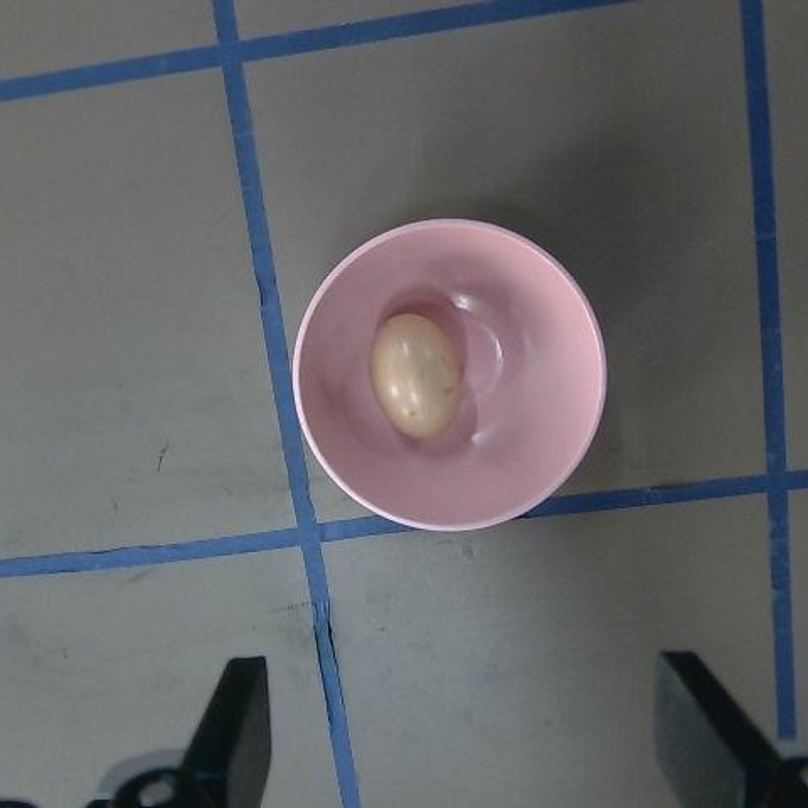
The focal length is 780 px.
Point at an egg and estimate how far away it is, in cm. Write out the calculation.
Pixel: (416, 371)
Opposite edges: (416, 315), (416, 438)
Apparent span = 438 − 315 = 123 px
Physical span ≈ 5.7 cm
Distance = focal length × physical span ÷ apparent span = 780 × 5.7 ÷ 123 = 36.1 cm
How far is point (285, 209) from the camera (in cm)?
37.5
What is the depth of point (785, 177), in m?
0.361
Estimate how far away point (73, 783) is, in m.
0.444
